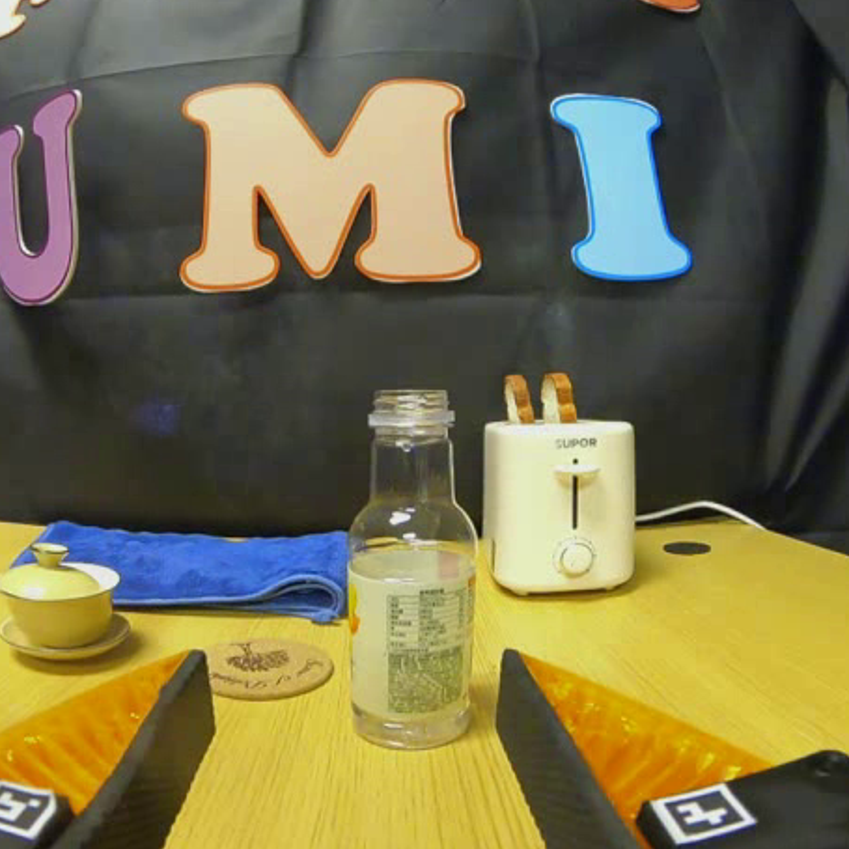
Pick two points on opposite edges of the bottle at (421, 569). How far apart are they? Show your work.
Real size ≈ 6.0 cm
Edge pixels: (347, 567), (474, 571)
Apparent size = √((474 − 347)² + (571 − 567)²) = 127 px
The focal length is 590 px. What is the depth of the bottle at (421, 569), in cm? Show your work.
Depth = focal length × real size / apparent size = 590 × 6.0 / 127 = 27.9 cm
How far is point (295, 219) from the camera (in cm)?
72.3
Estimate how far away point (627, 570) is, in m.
0.49
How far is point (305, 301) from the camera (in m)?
0.74
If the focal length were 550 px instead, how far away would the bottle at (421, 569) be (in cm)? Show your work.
Depth = focal length × real size / apparent size = 550 × 6.0 / 127 = 26.0 cm
